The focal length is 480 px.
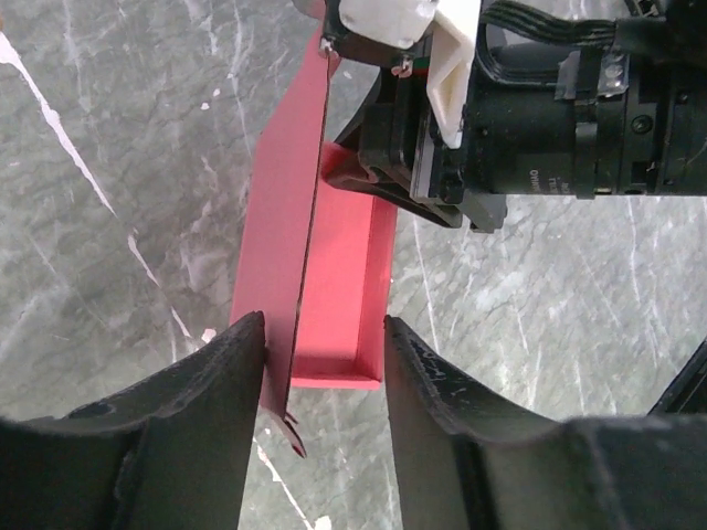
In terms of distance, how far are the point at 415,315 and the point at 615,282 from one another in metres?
0.204

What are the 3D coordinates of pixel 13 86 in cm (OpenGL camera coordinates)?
(-15.7, 8.2, -21.5)

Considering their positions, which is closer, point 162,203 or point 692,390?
point 162,203

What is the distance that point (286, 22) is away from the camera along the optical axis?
0.282 meters

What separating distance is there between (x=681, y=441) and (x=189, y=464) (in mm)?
63

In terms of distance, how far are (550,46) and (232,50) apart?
174 millimetres

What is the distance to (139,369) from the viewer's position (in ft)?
0.747

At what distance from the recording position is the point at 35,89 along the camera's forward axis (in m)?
0.218

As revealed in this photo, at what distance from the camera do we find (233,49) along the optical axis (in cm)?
26.5

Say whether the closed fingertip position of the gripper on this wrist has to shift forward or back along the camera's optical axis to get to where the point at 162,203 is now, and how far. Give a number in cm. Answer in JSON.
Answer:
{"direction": "forward", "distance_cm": 9.1}

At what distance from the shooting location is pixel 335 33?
12.6 cm

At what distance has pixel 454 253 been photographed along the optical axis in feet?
1.062

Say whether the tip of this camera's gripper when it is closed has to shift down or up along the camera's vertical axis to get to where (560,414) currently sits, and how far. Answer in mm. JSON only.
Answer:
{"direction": "down", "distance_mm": 93}

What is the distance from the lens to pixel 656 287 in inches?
16.79

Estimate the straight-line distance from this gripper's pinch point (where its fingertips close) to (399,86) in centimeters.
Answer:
8.4

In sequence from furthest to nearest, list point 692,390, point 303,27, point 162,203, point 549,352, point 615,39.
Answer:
point 692,390, point 549,352, point 303,27, point 162,203, point 615,39

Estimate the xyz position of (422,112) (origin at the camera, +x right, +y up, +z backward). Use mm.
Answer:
(24, 53, -165)

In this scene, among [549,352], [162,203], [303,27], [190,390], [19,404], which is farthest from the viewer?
[549,352]

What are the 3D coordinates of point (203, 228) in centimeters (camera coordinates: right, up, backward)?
(-7.9, 1.9, -24.8)

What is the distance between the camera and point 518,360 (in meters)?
0.341

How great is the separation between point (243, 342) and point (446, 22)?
0.312 ft

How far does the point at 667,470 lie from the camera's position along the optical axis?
0.105ft

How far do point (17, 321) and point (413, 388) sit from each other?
198 millimetres

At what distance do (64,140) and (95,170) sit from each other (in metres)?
0.019

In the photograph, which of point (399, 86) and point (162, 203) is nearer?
point (399, 86)

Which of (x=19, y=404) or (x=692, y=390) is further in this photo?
(x=692, y=390)

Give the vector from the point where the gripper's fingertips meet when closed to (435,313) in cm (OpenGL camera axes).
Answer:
(6.3, -1.3, -16.3)
